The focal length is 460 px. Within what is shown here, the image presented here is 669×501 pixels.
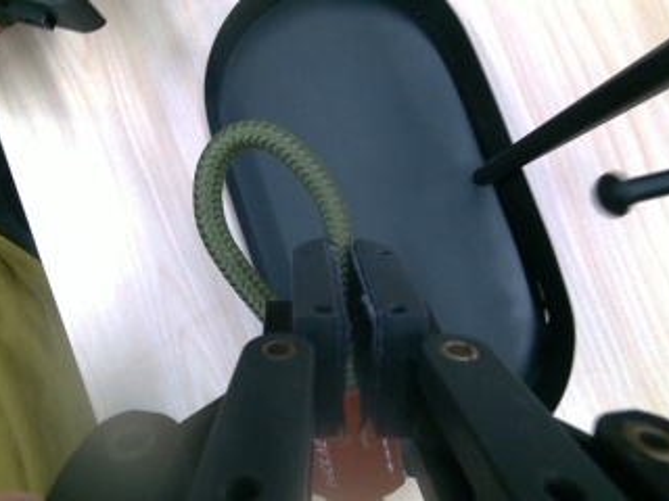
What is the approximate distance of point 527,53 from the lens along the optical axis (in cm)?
28.4

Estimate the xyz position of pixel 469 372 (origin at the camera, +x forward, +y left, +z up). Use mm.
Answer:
(67, -19, -18)

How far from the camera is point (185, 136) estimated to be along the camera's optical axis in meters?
0.28

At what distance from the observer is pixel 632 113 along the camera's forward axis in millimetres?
285

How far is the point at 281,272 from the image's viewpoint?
0.897ft

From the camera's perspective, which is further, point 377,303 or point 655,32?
point 655,32

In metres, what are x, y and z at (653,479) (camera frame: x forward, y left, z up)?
(0.053, -0.035, -0.025)

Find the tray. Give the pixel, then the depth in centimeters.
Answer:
(381, 134), 27.8 centimeters

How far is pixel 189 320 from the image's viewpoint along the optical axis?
0.27 m

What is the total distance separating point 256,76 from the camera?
0.28 metres

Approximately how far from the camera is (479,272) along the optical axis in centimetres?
27.6

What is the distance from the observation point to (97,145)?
27.5 cm

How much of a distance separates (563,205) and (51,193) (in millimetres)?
316

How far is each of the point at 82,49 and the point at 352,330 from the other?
0.28 meters

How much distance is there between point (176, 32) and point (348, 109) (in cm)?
11.9

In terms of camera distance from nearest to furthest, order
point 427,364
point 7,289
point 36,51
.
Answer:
1. point 427,364
2. point 36,51
3. point 7,289

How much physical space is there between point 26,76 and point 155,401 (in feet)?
0.73

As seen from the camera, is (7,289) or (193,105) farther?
(7,289)
